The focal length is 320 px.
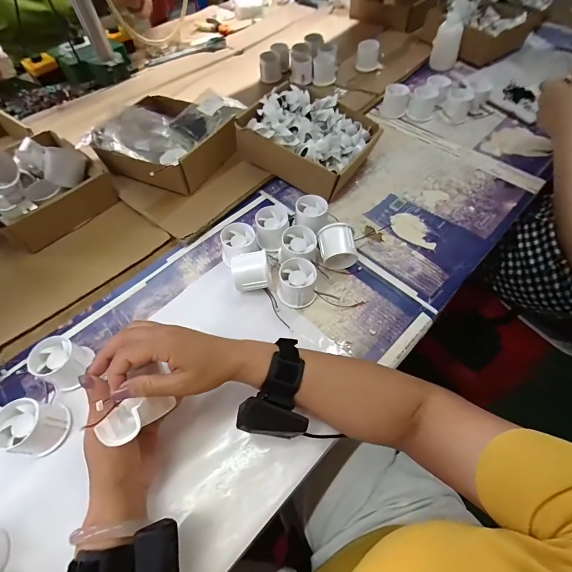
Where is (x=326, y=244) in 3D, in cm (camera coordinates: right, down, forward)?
(6.0, -6.2, 47.1)

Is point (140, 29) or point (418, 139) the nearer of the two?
point (418, 139)

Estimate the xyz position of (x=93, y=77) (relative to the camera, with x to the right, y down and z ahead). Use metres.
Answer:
(-0.524, -0.568, 0.862)

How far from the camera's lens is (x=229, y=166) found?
0.603 m

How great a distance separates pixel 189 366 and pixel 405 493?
1.169ft

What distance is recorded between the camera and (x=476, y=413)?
303mm

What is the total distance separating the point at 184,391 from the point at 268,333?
0.158 meters

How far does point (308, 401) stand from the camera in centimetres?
34.8

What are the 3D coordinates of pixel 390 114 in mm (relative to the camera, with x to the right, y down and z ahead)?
(238, -388, 718)

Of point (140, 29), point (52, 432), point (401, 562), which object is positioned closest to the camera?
point (401, 562)

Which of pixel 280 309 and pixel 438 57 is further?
pixel 438 57

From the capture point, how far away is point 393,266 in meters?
0.495

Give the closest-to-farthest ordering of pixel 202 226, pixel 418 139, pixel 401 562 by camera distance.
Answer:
pixel 401 562 → pixel 202 226 → pixel 418 139

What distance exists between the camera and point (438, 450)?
0.991 feet

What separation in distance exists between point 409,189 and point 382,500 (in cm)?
50.4

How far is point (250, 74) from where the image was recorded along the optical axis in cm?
82.8

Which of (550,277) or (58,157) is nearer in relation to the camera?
(58,157)

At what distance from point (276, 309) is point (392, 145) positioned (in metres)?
0.452

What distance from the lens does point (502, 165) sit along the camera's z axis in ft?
2.053

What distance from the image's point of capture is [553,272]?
2.034 feet

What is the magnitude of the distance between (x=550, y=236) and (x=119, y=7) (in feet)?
4.120

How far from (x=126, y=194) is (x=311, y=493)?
613mm

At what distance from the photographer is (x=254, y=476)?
35.2cm
